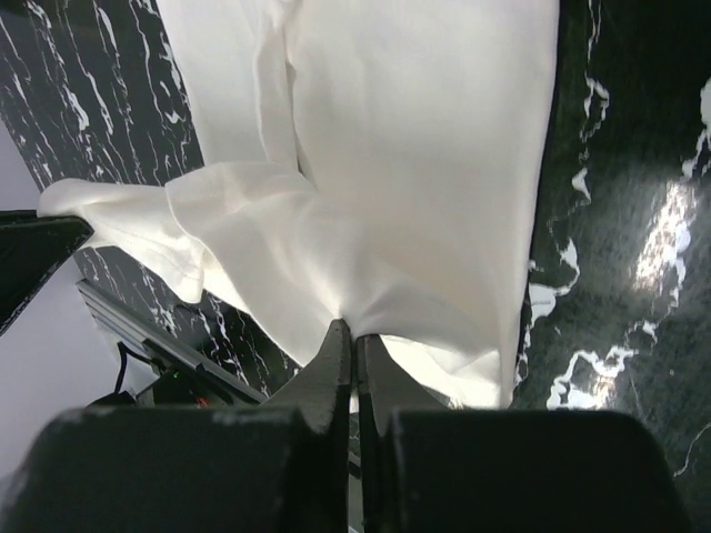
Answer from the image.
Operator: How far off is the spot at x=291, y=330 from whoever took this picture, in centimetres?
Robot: 17.3
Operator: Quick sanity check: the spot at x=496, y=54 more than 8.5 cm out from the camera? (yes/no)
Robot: Yes.
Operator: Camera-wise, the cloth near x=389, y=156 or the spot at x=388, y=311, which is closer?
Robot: spot at x=388, y=311
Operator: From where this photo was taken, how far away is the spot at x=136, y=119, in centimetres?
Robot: 35.4
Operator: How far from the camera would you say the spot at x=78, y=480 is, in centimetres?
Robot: 3.1
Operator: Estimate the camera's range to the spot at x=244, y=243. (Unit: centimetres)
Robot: 18.2
